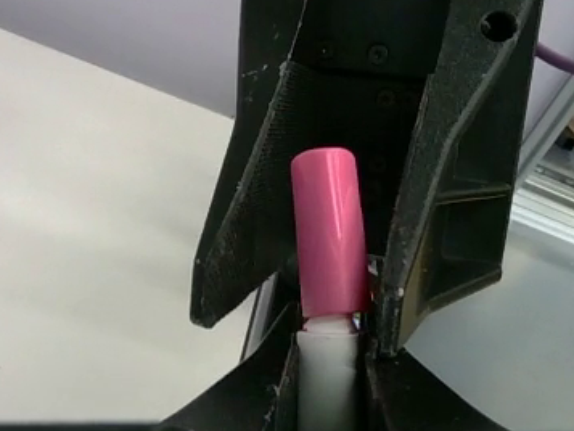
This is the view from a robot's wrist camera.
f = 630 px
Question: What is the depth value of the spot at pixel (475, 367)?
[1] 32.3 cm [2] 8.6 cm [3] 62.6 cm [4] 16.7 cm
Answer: [3]

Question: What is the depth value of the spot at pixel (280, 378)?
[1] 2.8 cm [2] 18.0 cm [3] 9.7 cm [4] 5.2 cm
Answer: [3]

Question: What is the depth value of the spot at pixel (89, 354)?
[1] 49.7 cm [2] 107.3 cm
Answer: [1]

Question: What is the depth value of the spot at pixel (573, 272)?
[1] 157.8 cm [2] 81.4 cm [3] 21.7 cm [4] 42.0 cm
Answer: [2]

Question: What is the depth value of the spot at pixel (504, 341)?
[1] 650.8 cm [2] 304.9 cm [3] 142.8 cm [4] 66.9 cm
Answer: [4]

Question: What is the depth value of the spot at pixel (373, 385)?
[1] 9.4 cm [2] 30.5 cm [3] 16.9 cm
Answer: [1]

